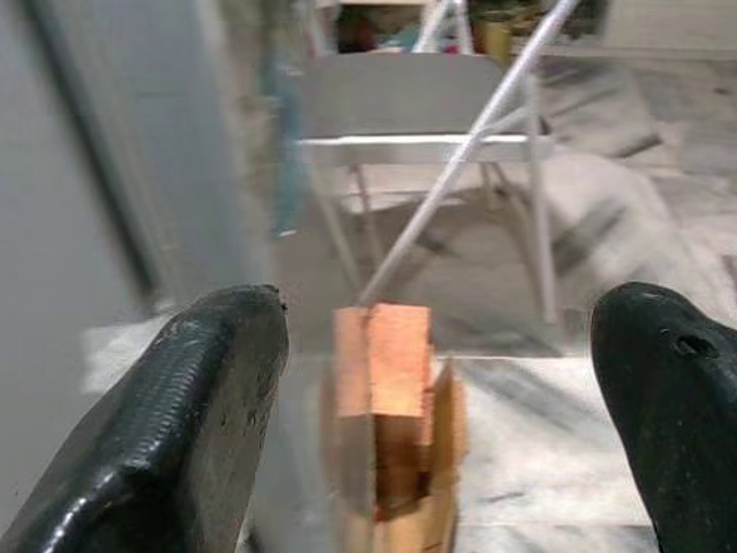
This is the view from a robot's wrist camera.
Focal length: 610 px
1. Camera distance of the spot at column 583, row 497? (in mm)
901
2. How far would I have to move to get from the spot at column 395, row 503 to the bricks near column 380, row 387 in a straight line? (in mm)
197
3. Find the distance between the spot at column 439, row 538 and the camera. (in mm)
821
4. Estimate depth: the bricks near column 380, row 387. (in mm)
821
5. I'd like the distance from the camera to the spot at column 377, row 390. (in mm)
817
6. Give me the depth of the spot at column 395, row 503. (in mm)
889
